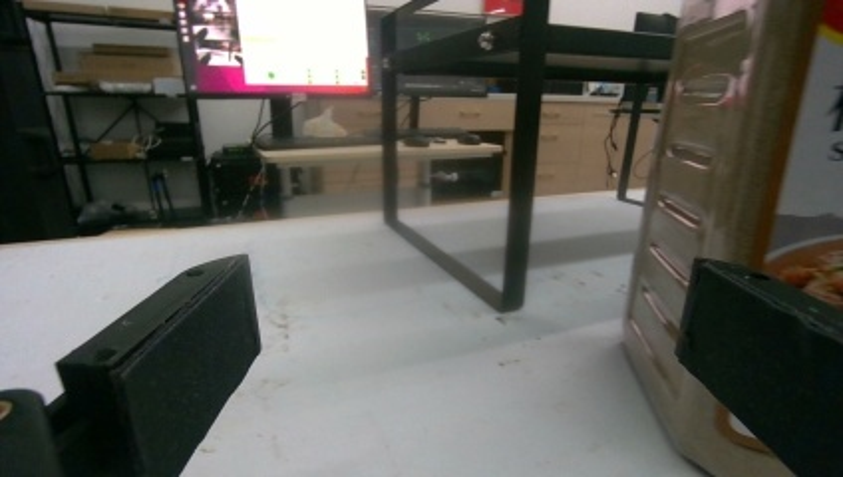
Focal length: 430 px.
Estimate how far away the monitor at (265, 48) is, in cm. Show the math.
Physical size ≈ 57.8 cm
Endpoints: (179, 48), (366, 48)
Size in the image = 366 − 179 = 187 px
Distance from the camera = focal length × physical size / size in the image = 430 × 57.8 / 187 = 132.9 cm
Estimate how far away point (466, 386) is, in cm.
18.0
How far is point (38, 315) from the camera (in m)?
0.231
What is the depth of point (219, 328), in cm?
7.8
